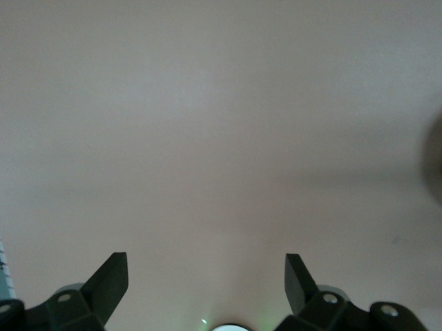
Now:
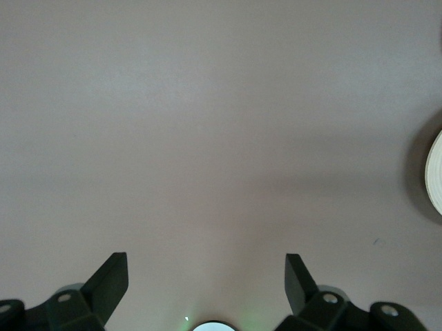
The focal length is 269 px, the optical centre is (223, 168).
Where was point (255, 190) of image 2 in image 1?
[264, 191]
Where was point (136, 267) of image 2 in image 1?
[152, 271]
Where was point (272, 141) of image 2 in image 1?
[278, 140]
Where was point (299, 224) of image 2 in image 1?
[311, 224]
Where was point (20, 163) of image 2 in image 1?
[41, 175]
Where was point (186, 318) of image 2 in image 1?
[203, 320]
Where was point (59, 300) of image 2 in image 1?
on the gripper
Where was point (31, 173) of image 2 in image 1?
[51, 184]
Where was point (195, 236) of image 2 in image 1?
[206, 239]
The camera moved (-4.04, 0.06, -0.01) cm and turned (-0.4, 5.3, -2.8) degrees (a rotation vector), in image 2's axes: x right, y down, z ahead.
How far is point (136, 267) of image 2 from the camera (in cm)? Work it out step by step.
Same point in image 1: (152, 271)
Lens distortion: small
Corrected for the turn = (152, 271) rotated by (0.4, -5.3, 2.8) degrees = (120, 268)
Disparity in x = 120 - 136 = -16 px
Pixels from centre = 120 - 223 = -103 px
Depth = (focal length * move right - pixels from centre * move ahead) / disparity = (269 * (-4.04) - (-103) * (-0.01)) / (-16) = (-1086.76 - 1.03) / (-16) = -1087.79 / (-16) = 68.0 cm
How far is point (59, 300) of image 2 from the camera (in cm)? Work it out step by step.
Same point in image 1: it moves with the camera, so can't triangulate
Estimated depth ~ 10.2 cm
